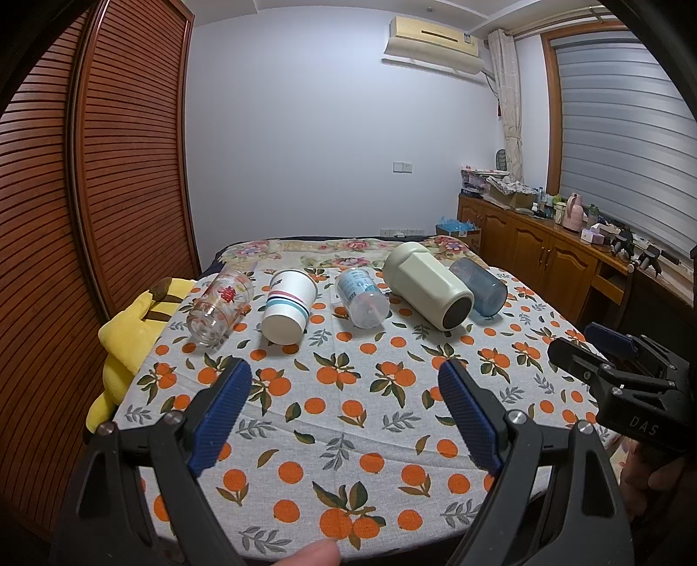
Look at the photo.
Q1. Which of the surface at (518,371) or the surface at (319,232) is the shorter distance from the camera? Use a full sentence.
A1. Of the surface at (518,371) and the surface at (319,232), nearest the camera position is the surface at (518,371).

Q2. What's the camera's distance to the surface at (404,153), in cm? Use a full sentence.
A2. The estimated depth of the surface at (404,153) from the camera is 205.9 cm.

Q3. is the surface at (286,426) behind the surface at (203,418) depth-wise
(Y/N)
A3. Y

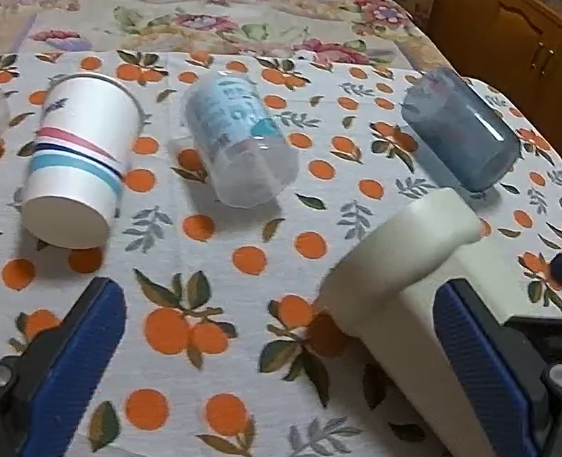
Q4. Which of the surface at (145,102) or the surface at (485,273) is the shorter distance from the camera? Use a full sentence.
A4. Of the surface at (145,102) and the surface at (485,273), nearest the camera position is the surface at (485,273).

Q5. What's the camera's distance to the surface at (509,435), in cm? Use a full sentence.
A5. The estimated depth of the surface at (509,435) from the camera is 7.0 cm.

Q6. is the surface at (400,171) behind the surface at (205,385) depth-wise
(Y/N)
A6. Y

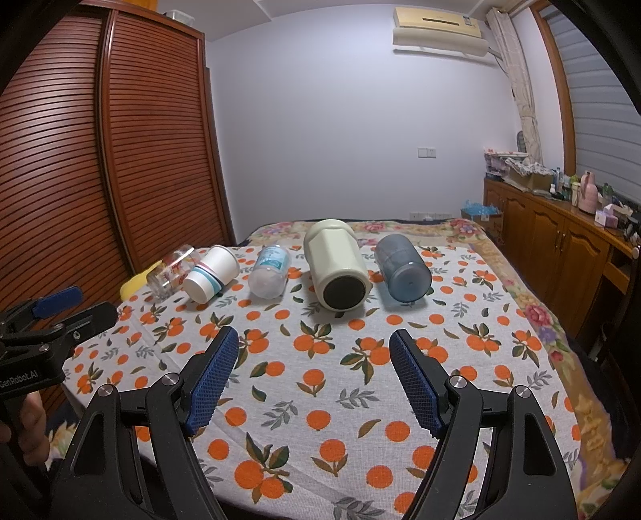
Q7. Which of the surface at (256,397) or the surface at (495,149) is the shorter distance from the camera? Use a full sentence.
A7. Of the surface at (256,397) and the surface at (495,149), nearest the camera position is the surface at (256,397).

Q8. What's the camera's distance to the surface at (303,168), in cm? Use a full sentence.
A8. The estimated depth of the surface at (303,168) from the camera is 215.6 cm.

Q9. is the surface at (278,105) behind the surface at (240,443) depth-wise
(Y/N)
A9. Y

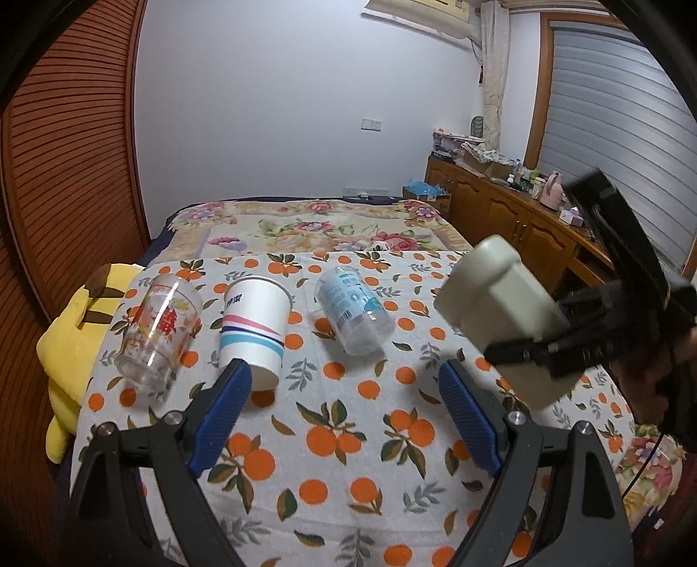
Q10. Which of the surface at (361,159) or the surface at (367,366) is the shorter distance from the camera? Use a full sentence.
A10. Of the surface at (361,159) and the surface at (367,366), nearest the camera position is the surface at (367,366).

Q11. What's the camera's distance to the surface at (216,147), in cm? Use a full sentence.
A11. The estimated depth of the surface at (216,147) from the camera is 163.7 cm.

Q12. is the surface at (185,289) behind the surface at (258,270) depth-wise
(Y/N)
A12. N

